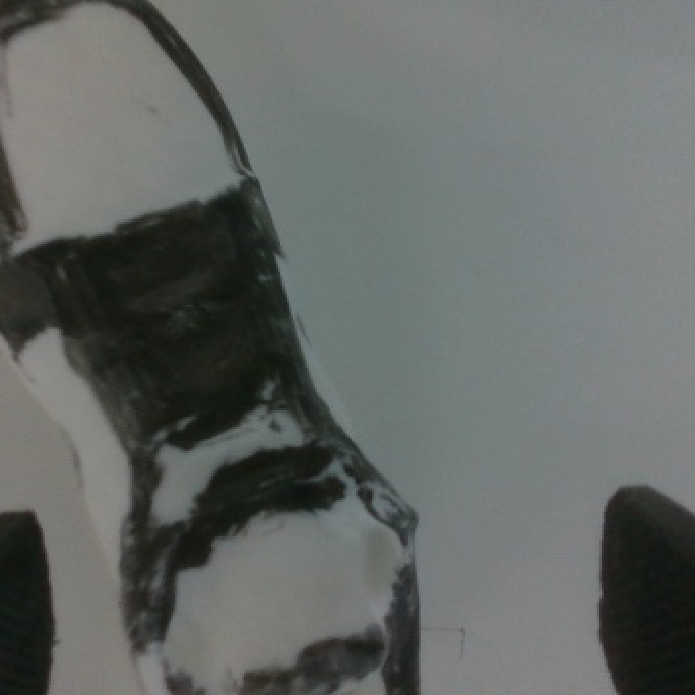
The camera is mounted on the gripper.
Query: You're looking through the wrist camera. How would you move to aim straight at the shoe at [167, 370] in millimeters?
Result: Left by 26 mm / up by 14 mm
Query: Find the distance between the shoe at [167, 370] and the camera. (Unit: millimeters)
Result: About 138 mm
